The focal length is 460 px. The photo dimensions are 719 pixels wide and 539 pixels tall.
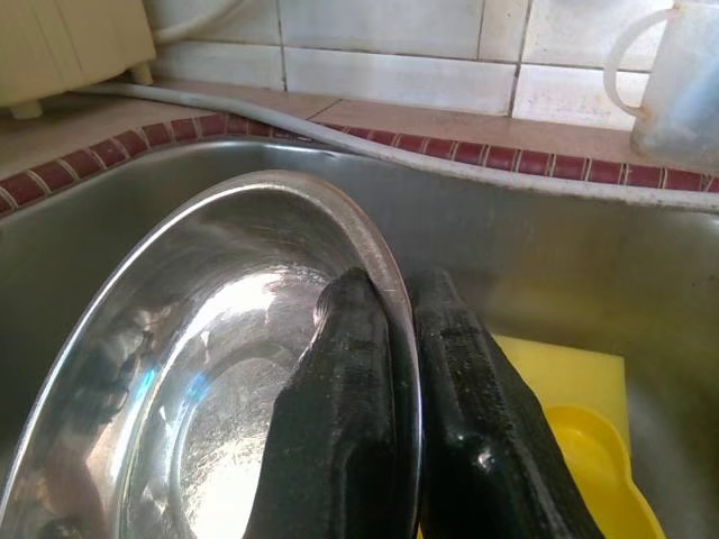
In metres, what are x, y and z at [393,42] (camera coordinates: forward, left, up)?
(0.333, -0.026, 0.163)

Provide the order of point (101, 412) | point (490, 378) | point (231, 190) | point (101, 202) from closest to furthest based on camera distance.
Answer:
point (490, 378) < point (231, 190) < point (101, 412) < point (101, 202)

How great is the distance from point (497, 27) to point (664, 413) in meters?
0.265

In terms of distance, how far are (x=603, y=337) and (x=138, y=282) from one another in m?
0.268

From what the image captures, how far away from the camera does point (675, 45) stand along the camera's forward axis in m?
0.231

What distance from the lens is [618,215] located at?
0.240 m

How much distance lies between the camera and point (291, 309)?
153 mm

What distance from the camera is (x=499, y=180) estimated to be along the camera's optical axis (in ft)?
0.836

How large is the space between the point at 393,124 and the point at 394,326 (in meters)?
0.264

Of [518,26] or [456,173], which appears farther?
[518,26]

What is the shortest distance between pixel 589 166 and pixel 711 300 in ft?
0.309

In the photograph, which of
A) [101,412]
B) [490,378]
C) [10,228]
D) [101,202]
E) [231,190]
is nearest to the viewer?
[490,378]

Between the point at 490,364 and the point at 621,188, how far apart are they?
0.703 feet

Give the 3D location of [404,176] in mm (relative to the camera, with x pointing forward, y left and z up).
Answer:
(282, -29, 54)

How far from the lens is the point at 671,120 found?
24.1cm

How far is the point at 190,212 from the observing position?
150mm

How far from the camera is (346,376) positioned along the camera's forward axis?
62 mm

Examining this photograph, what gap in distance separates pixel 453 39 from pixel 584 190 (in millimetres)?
150

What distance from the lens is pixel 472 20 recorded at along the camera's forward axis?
30.5cm

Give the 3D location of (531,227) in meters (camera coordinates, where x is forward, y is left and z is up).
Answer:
(0.265, -0.102, 0.021)

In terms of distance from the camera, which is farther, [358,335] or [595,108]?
[595,108]

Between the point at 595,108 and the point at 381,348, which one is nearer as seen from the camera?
the point at 381,348

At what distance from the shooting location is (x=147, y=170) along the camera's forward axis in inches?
12.00
